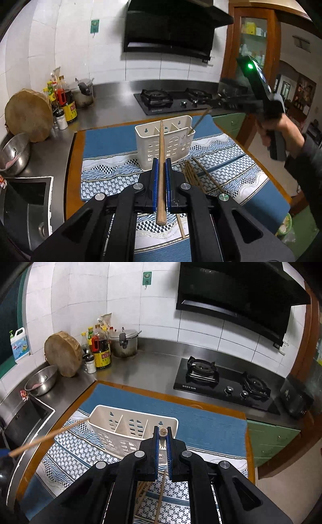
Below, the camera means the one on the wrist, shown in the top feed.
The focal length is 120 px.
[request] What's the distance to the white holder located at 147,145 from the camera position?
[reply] Looks like 33 centimeters.
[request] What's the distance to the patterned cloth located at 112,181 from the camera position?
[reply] Looks like 34 centimeters.
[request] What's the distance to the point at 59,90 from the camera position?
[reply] Looks like 49 centimeters.
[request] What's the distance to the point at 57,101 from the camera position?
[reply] Looks like 53 centimeters.
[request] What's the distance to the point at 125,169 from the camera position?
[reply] Looks like 39 centimeters.
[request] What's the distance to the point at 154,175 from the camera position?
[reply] Looks like 10 centimeters.
